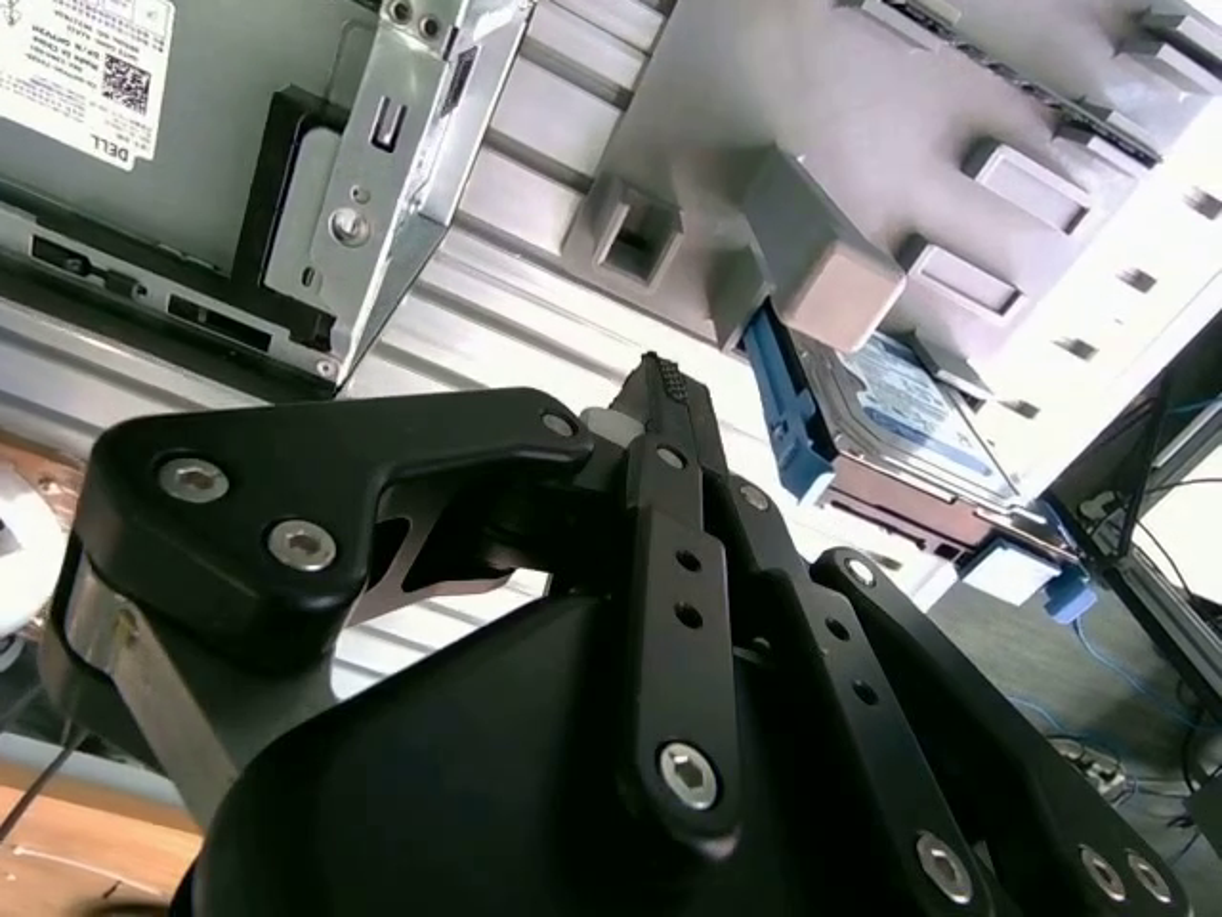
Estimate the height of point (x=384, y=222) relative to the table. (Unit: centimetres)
around 16.5 cm
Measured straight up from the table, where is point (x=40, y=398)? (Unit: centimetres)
around 0.0 cm
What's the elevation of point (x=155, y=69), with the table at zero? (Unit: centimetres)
around 15.1 cm
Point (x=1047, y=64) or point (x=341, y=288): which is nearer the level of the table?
point (x=1047, y=64)
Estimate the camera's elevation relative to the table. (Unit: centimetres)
around 34.4 cm
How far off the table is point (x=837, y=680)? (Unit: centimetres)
around 29.0 cm
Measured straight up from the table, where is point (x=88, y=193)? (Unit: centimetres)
around 15.3 cm
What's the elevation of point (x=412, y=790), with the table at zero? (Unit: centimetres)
around 31.1 cm
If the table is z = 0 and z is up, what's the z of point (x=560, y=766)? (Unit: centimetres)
around 30.5 cm
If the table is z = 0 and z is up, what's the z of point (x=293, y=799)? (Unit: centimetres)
around 31.4 cm
